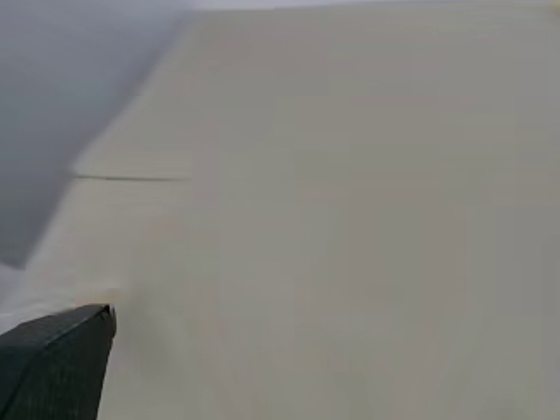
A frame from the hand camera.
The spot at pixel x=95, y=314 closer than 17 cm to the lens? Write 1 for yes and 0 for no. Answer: 1
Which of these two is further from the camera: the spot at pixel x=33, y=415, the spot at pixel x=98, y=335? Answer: the spot at pixel x=98, y=335
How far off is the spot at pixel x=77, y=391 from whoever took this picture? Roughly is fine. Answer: 8 cm
